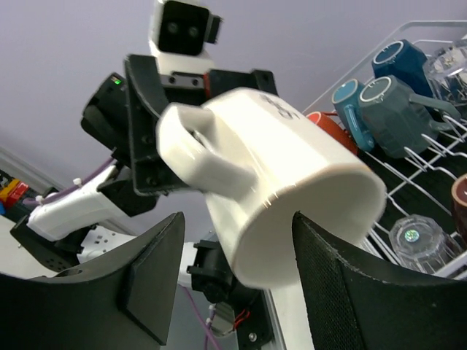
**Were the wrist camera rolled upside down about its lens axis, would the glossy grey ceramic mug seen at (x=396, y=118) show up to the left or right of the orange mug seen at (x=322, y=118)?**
left

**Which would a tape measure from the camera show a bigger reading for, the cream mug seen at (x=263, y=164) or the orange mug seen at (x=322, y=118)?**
the orange mug

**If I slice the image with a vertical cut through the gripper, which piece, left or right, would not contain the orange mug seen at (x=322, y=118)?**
left

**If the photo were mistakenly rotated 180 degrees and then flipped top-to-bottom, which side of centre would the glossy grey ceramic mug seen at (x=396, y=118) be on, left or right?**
left

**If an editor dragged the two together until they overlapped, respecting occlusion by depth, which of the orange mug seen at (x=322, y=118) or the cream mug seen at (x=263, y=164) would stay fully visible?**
the cream mug

